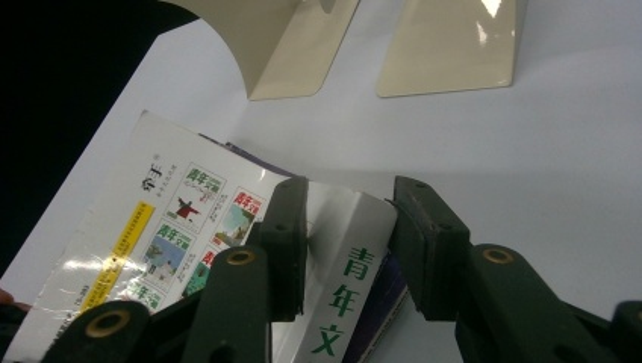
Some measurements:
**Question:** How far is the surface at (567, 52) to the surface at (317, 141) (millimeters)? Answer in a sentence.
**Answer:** The surface at (317, 141) lies at a distance from the surface at (567, 52) of about 153 millimeters.

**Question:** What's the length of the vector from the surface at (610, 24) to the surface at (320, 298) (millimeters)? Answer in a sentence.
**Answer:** In the real scene, the surface at (610, 24) and the surface at (320, 298) are separated by 198 millimeters, point to point.

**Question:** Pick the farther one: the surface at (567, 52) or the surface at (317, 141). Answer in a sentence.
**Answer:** Out of the surface at (567, 52) and the surface at (317, 141), the one further from the camera is the surface at (317, 141).

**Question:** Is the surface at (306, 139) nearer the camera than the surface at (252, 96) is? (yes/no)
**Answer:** Yes.

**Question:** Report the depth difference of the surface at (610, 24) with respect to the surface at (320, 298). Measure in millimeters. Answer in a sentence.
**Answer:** The depth offset of the surface at (610, 24) relative to the surface at (320, 298) is 77 millimeters.

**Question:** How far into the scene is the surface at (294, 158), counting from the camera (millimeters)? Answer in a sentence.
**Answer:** The picture puts the surface at (294, 158) at a depth of 243 millimeters.

